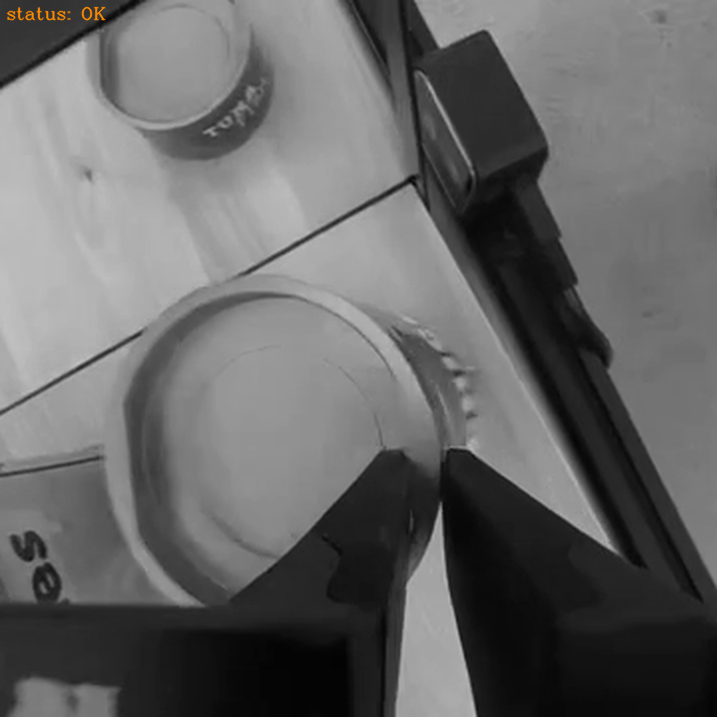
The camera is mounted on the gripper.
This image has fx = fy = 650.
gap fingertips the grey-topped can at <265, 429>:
29 millimetres
